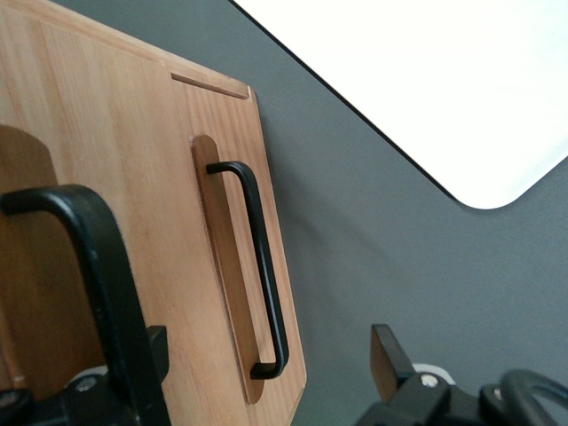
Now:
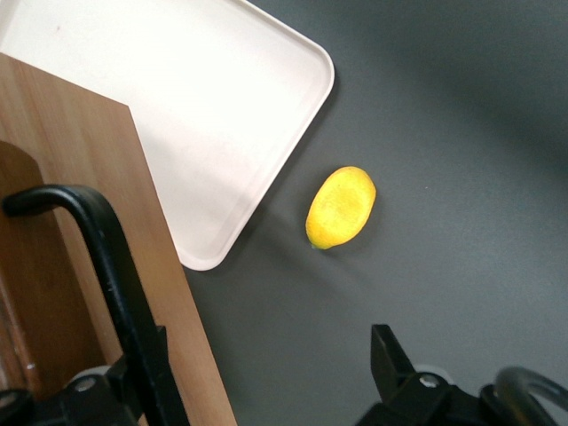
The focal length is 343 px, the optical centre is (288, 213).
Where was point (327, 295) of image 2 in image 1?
out of view
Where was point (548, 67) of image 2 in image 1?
out of view
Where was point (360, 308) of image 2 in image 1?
out of view
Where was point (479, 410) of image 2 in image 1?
on the gripper
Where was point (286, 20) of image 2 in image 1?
out of view
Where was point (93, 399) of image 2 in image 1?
on the gripper
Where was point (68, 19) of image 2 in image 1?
out of view
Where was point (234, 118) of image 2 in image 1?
out of view
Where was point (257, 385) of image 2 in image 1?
[504, 350]
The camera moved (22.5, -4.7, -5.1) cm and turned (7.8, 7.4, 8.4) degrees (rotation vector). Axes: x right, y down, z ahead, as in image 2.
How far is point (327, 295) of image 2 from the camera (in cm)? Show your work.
In image 1: out of view, so can't triangulate
Estimated depth ≈ 36.4 cm
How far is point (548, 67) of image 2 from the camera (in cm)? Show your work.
In image 1: out of view, so can't triangulate
Estimated depth ≈ 30.9 cm
